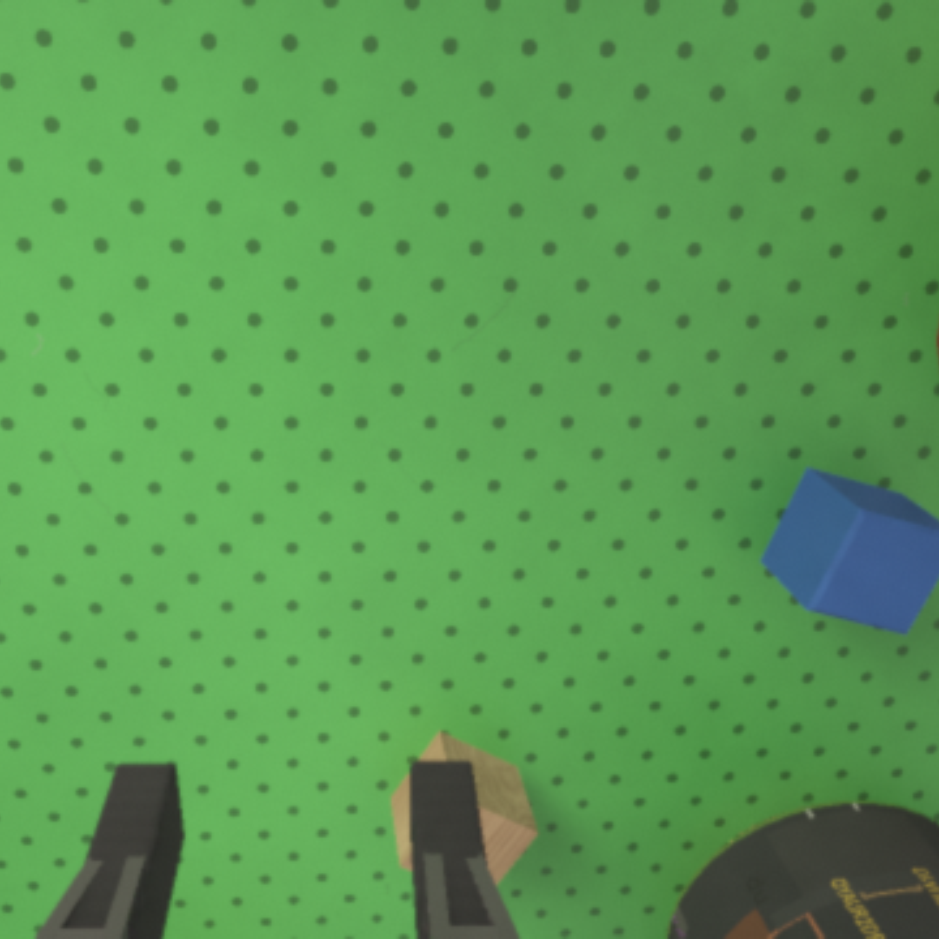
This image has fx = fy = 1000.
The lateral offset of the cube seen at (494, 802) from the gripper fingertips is 0.036 m to the right.
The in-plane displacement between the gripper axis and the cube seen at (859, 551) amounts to 0.097 m to the right and 0.005 m up.
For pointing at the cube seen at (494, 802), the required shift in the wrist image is down.
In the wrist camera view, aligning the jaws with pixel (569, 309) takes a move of 0.046 m to the right and 0.044 m up.
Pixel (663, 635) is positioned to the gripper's right.
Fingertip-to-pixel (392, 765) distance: 0.092 m.
